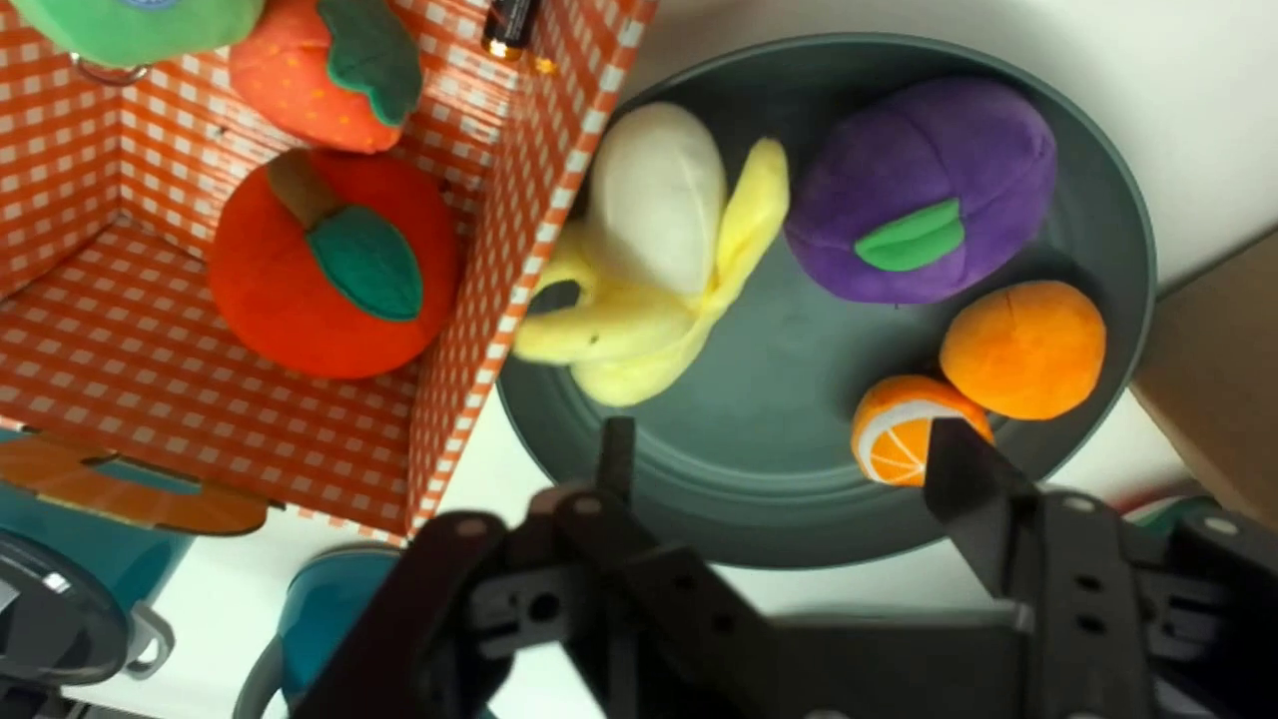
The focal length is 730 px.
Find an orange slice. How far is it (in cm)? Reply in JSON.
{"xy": [909, 428], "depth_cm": 30.7}
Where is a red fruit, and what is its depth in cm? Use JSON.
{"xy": [333, 265], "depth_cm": 22.1}
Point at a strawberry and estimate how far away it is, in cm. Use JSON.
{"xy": [319, 74], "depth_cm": 20.8}
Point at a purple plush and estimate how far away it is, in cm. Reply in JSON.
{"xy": [925, 189], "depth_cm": 21.4}
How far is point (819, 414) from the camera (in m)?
0.348
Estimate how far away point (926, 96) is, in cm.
22.7
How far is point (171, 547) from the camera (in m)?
0.361
